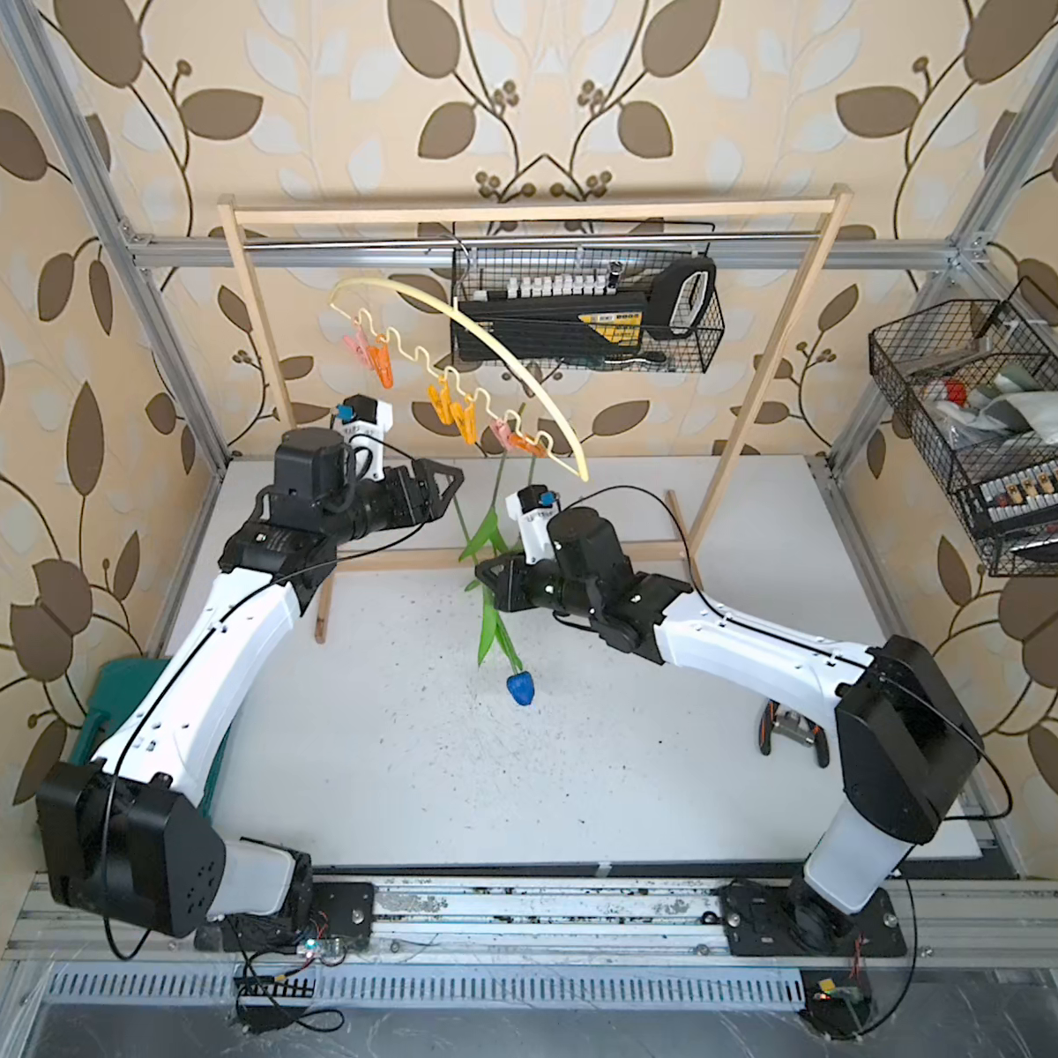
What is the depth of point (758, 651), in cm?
54.2
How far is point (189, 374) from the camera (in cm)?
111.2
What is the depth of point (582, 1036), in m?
0.686
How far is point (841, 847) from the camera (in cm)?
58.8
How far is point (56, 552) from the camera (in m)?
0.823
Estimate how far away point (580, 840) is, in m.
0.819
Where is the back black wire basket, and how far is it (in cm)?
(581, 296), 85.3 cm
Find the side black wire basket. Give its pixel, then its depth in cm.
(1050, 462), 69.9 cm
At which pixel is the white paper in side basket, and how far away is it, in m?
(1054, 417), 0.652 m
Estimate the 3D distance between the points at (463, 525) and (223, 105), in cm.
60.6
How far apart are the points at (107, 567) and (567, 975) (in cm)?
80.1
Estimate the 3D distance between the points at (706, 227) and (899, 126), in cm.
25.3
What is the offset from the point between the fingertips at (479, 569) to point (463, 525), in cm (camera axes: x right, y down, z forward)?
-2.1, -5.8, 1.5
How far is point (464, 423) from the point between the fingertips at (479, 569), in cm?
18.9
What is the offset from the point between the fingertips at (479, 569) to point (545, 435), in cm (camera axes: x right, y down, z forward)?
7.8, -16.2, -8.9
